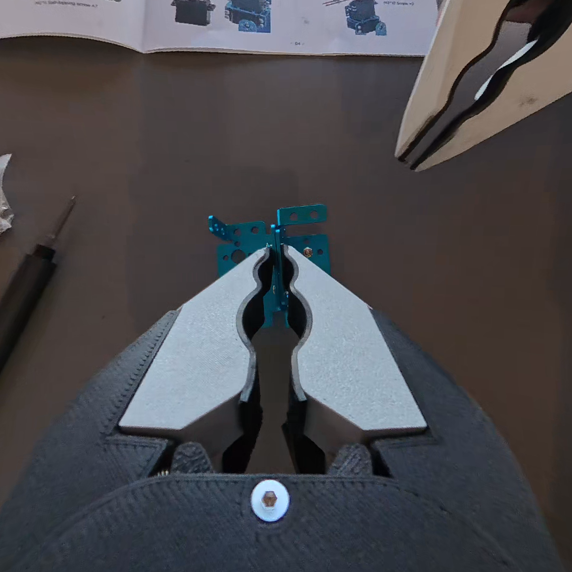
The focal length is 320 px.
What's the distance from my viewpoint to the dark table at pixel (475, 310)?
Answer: 19.0 centimetres.
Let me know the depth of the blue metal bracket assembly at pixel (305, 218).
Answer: Depth: 15.5 centimetres.
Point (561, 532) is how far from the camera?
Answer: The camera is 16.9 centimetres from point (561, 532).
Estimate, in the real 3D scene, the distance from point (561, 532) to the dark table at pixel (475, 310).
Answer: Looks like 11.8 centimetres.
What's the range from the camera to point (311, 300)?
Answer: It's about 10.0 centimetres away.
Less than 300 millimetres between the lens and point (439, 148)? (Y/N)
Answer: Y.
